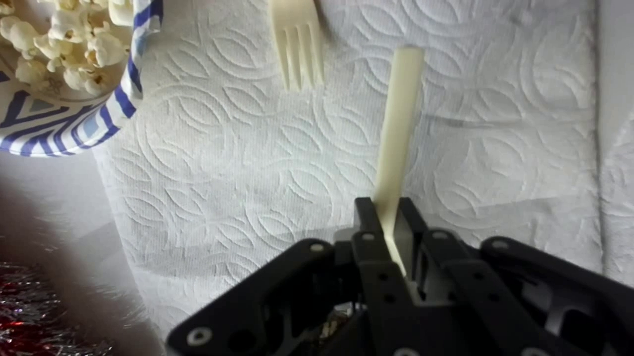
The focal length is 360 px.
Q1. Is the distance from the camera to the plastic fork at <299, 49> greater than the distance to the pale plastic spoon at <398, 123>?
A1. Yes

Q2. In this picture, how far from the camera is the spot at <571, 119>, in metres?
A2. 0.183 metres

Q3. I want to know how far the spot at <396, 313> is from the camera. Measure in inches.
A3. 3.3 inches

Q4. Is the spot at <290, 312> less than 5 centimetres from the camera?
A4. No

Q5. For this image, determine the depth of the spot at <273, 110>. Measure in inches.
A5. 7.9 inches

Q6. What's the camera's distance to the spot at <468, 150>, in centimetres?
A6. 19.4 centimetres

